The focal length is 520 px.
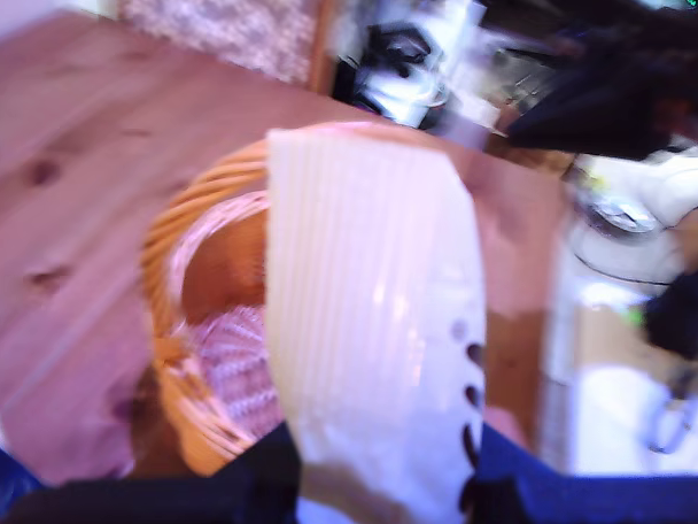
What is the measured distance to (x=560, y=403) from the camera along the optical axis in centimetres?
44.6

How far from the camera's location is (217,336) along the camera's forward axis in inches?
16.60

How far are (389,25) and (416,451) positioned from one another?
171.4 cm

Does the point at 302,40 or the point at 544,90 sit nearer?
the point at 544,90

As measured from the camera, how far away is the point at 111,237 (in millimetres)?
493

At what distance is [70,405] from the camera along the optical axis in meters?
0.38

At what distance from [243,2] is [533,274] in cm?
49.8

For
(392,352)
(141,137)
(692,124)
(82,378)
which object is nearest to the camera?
(392,352)

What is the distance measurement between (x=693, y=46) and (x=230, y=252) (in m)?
0.32

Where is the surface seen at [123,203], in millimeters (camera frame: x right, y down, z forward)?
(-224, -57, 523)

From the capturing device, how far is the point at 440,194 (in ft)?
0.25

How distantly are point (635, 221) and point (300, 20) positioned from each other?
1.593 ft

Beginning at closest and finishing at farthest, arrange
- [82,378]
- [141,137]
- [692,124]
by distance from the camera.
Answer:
[692,124], [82,378], [141,137]

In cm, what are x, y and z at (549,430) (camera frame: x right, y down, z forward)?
(16.6, 13.9, 42.7)

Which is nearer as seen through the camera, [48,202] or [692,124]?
[692,124]

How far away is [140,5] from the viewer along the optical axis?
72.8 cm

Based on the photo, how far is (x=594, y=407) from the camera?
0.45 m

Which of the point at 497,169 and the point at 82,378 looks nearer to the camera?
the point at 82,378

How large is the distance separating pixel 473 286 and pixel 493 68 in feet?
7.77

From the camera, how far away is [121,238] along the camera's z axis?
49.4 cm

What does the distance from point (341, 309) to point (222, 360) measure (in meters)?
0.36

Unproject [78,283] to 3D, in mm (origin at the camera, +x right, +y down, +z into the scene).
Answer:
(-232, 18, 455)

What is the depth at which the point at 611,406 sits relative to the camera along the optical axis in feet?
1.48
